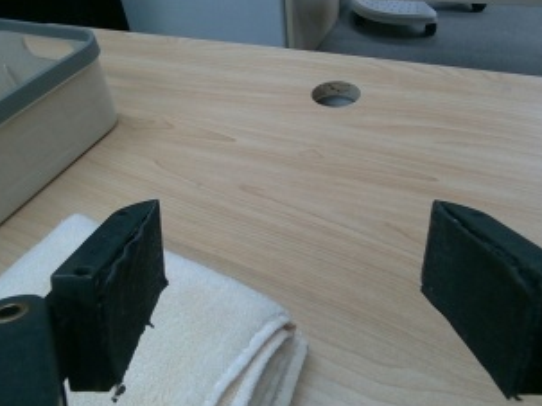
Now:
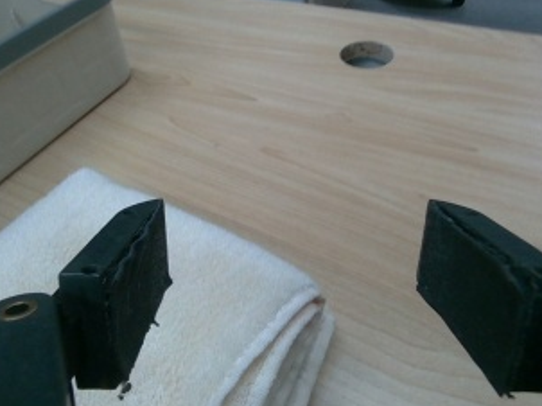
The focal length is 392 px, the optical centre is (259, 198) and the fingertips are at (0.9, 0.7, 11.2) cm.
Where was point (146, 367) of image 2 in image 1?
[135, 396]
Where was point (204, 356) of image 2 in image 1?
[187, 382]
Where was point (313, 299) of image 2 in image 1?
[283, 325]
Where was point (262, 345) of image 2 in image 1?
[238, 369]
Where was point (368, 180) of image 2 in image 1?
[339, 212]
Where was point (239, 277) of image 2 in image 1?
[217, 309]
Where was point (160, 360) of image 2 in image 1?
[148, 388]
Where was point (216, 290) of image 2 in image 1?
[197, 321]
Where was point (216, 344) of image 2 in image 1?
[197, 370]
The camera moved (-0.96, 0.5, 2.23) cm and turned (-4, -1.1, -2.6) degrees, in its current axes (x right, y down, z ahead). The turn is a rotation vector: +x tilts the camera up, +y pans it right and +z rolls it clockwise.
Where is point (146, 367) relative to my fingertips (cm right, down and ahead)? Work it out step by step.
Same point in image 1: (135, 396)
Lens distortion: small, but there's too little parallax to triangulate reliably
Depth by eye ≈ 15.2 cm
Right of the camera = (x − centre x) × depth ÷ focal length = (146 − 259) × 15.2 ÷ 392 = -4.4 cm
Down from the camera = (y − centre y) × depth ÷ focal length = (367 − 198) × 15.2 ÷ 392 = 6.6 cm
Offset = (right, down, depth) − fingertips = (-4.4, 6.6, 15.2) − (0.9, 0.7, 11.2) = (-5.3, 5.9, 4.0) cm
Between the fingers? no
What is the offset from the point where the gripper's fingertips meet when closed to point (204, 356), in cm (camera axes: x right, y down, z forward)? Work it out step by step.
Same point in image 1: (187, 382)
Lens distortion: small
Corrected for the turn = (187, 382) rotated by (4, 1.1, 2.6) degrees = (189, 346)
Parallax in x = 189 − 204 = -15 px
Pixels from centre = 189 − 259 = -70 px
Depth = (focal length × move right − pixels from centre × move ahead) ÷ parallax = (392 × (-0.96) − (-70) × 2.23) ÷ (-15) = (-376.32 − (-156.1)) ÷ (-15) = -220.22 ÷ (-15) = 14.7 cm
Right of the camera = (x − centre x) × depth ÷ focal length = (204 − 259) × 14.7 ÷ 392 = -2.1 cm
Down from the camera = (y − centre y) × depth ÷ focal length = (356 − 198) × 14.7 ÷ 392 = 5.9 cm
Offset = (right, down, depth) − fingertips = (-2.1, 5.9, 14.7) − (0.9, 0.7, 11.2) = (-3.0, 5.2, 3.5) cm
Between the fingers? no
